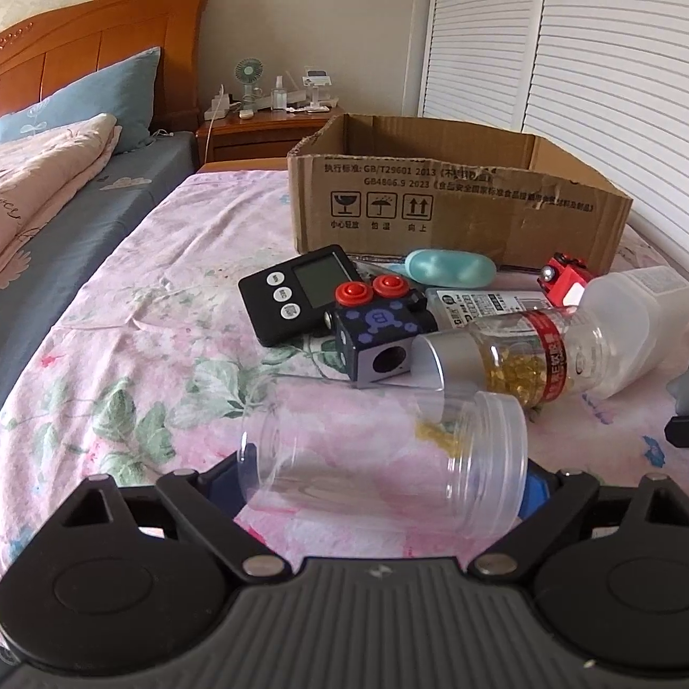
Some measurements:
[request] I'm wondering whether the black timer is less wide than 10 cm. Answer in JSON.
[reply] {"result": true}
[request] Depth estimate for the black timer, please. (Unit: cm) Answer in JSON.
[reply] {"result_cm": 22.0}
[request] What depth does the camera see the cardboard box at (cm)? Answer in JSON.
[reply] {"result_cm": 24.4}
